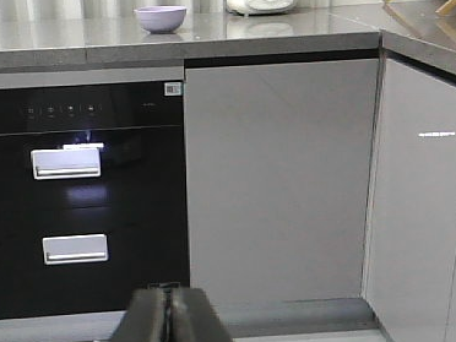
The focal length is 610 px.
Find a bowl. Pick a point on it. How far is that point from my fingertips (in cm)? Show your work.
Where the fingertips would meet: at (170, 334), depth: about 12.0 cm
Bowl: at (163, 17), depth: about 148.8 cm
Ahead = object depth - fingertip depth = 148.8 - 12.0 = 136.8 cm
Right of the fingertips: about -1.5 cm
Down from the fingertips: about -43.1 cm
Distance = sqrt(ahead^2 + right^2 + down^2) = sqrt(136.8^2 + (-1.5)^2 + (-43.1)^2) = 143.4 cm
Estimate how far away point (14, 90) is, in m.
1.42
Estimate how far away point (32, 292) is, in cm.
161.8
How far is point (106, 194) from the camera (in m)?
1.52
